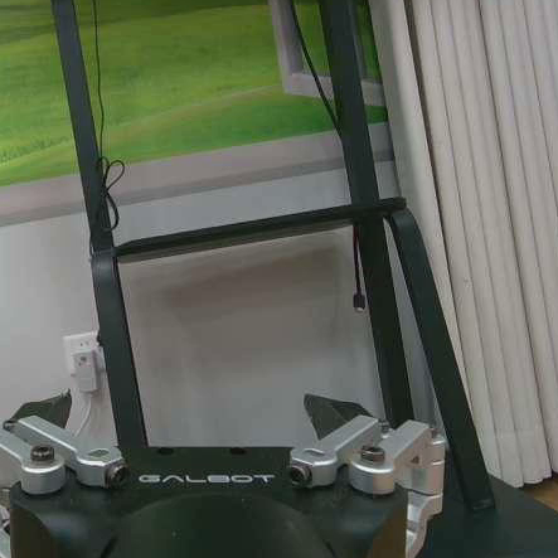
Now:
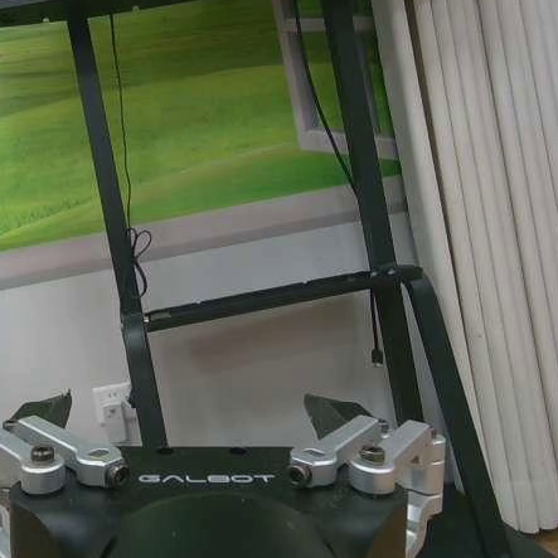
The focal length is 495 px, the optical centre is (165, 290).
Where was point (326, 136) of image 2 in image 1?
[312, 79]
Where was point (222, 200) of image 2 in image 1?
[202, 144]
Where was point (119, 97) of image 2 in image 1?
[95, 32]
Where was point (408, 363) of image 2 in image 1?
[392, 310]
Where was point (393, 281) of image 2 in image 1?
[376, 211]
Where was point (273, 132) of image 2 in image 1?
[257, 75]
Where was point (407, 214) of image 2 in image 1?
[393, 162]
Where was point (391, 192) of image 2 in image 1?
[377, 138]
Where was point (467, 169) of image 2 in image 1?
[455, 108]
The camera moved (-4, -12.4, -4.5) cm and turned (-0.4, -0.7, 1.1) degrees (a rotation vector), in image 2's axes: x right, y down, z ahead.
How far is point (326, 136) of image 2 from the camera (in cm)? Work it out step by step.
Same point in image 1: (312, 79)
Lens distortion: small
With the camera's turn undone = (312, 79) rotated by (0.4, 0.7, -1.1) degrees = (315, 71)
Parallax in y = 71 − 136 = -65 px
Pixels from centre = 71 − 290 = -219 px
Depth = (focal length × move down − pixels from centre × move ahead) / parallax = (495 × (-12.4) − (-219) × (-4.5)) / (-65) = (-6138 − 985.5) / (-65) = -7123.5 / (-65) = 109.6 cm
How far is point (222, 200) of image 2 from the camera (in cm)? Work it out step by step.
Same point in image 1: (202, 144)
Lens distortion: small
With the camera's turn undone = (202, 144) rotated by (0.4, 0.7, -1.1) degrees = (205, 139)
Parallax in y = 139 − 200 = -61 px
Pixels from centre = 139 − 290 = -151 px
Depth = (focal length × move down − pixels from centre × move ahead) / parallax = (495 × (-12.4) − (-151) × (-4.5)) / (-61) = (-6138 − 679.5) / (-61) = -6817.5 / (-61) = 111.8 cm
